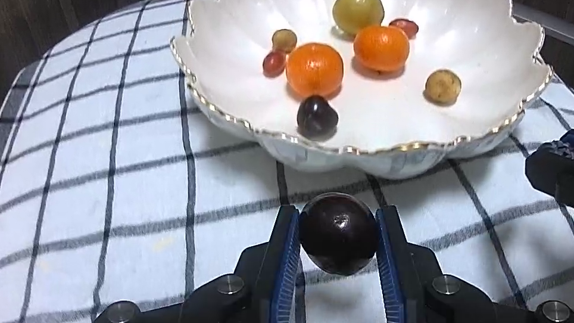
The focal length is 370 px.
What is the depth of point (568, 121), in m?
0.268
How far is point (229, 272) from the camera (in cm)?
18.7
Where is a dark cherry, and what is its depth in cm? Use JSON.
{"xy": [337, 233], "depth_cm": 10.8}
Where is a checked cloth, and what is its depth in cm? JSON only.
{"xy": [102, 194], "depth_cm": 21.5}
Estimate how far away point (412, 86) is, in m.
0.296
